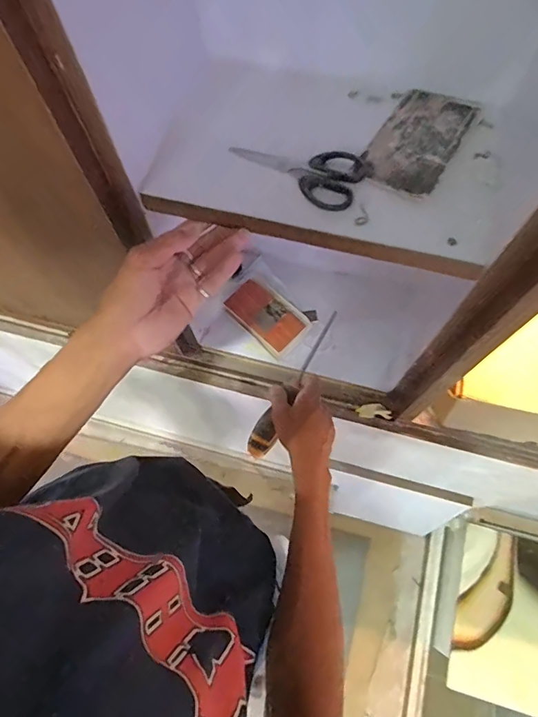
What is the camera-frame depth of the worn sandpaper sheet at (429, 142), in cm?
42.8
